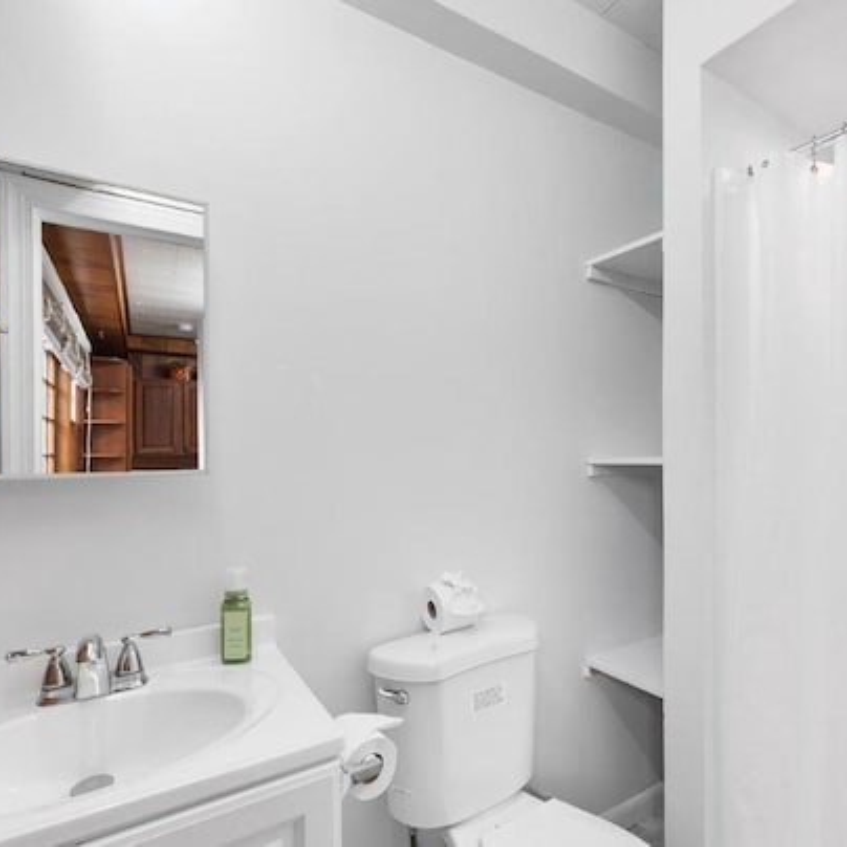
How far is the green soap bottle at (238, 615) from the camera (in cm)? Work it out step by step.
Opposite edges: (236, 567), (236, 664)
True size ≈ 20.0 cm
Size in pixels = 664 − 567 = 97 px
Focal length ≈ 570 px
Distance = focal length × true size / size in pixels = 570 × 20.0 / 97 = 117.5 cm
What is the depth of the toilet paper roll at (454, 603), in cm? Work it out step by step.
Opposite edges: (424, 607), (485, 607)
True size ≈ 16.1 cm
Size in pixels = 485 − 424 = 61 px
Distance = focal length × true size / size in pixels = 570 × 16.1 / 61 = 150.4 cm
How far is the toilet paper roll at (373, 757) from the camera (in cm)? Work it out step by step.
Opposite edges: (368, 713), (368, 801)
True size ≈ 15.8 cm
Size in pixels = 801 − 713 = 88 px
Distance = focal length × true size / size in pixels = 570 × 15.8 / 88 = 102.3 cm
